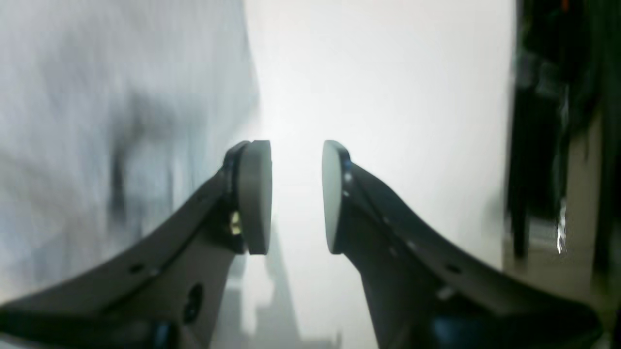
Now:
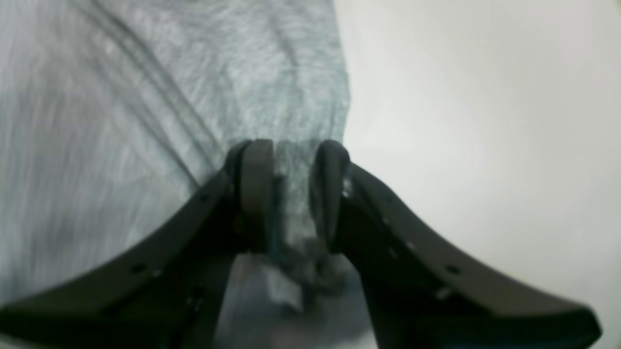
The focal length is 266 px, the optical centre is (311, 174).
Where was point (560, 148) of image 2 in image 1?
[339, 43]
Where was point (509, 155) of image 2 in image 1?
[314, 50]
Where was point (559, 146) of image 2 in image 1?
[338, 42]
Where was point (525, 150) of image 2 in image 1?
[321, 46]
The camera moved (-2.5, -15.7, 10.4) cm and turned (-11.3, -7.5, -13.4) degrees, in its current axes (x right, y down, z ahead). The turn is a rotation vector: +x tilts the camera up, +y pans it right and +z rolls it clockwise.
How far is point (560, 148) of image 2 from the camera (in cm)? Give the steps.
Same point in image 1: (339, 43)
Lens distortion: small
Without the rotation = (339, 43) rotated by (11.3, 7.5, 13.4) degrees = (422, -19)
Disparity in y = -19 - 148 = -167 px
Pixels from centre = -19 - 174 = -193 px
Depth = (focal length * move down - pixels from centre * move ahead) / disparity = (266 * (-15.7) - (-193) * 10.4) / (-167) = (-4176.2 - (-2007.2)) / (-167) = -2169 / (-167) = 13.0 cm
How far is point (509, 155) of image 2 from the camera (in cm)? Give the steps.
Same point in image 1: (314, 50)
Lens distortion: small
Without the rotation = (314, 50) rotated by (11.3, 7.5, 13.4) degrees = (391, -15)
Disparity in y = -15 - 155 = -170 px
Pixels from centre = -15 - 174 = -189 px
Depth = (focal length * move down - pixels from centre * move ahead) / disparity = (266 * (-15.7) - (-189) * 10.4) / (-170) = (-4176.2 - (-1965.6)) / (-170) = -2210.6 / (-170) = 13.0 cm
